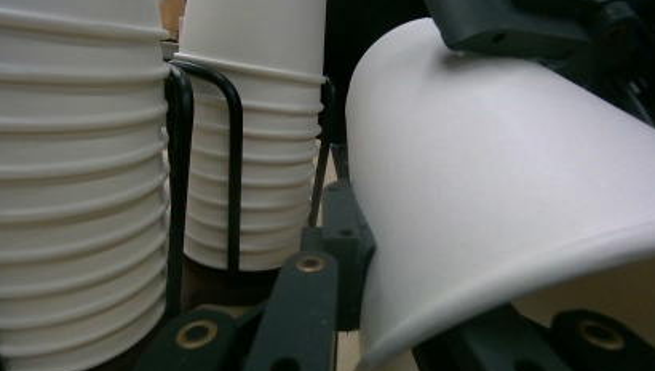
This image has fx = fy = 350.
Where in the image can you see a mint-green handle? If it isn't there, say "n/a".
n/a
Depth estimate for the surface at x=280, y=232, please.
8.2 inches
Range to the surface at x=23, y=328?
4.8 inches
